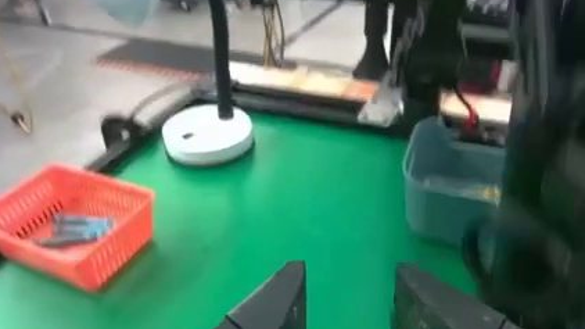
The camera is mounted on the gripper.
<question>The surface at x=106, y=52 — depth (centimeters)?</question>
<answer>358</answer>
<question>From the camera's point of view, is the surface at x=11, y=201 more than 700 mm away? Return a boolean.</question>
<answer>false</answer>
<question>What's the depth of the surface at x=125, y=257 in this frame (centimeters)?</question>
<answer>46</answer>
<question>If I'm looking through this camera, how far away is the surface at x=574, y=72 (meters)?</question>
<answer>0.18</answer>
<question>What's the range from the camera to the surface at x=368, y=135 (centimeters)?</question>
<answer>67</answer>
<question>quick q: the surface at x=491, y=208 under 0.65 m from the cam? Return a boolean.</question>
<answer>true</answer>
